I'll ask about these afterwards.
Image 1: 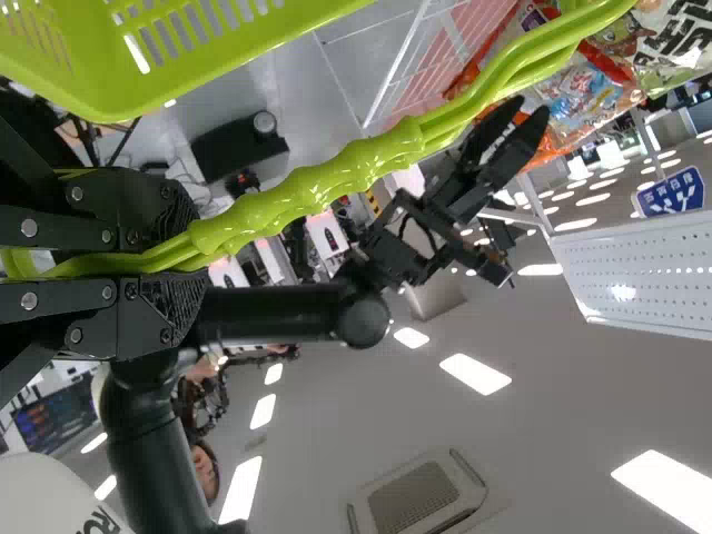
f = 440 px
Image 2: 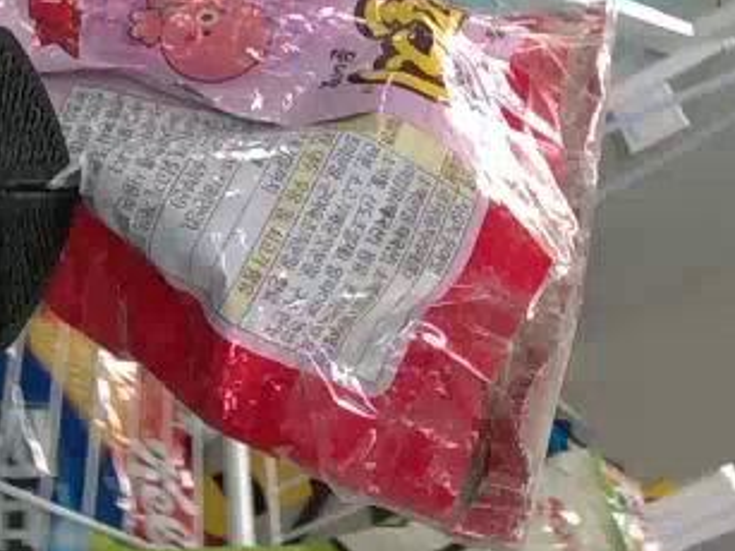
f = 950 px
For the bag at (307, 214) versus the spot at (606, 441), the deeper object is the spot at (606, 441).
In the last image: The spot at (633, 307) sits 162.3 centimeters from the camera.
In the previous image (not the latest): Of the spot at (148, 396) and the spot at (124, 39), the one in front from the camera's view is the spot at (124, 39).
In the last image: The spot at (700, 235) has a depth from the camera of 161.2 centimeters.
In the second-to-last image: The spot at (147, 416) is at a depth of 47.8 centimeters.
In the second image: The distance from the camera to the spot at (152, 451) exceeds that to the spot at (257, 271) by 30.7 centimeters.
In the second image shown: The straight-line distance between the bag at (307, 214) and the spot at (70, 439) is 32.3 centimeters.
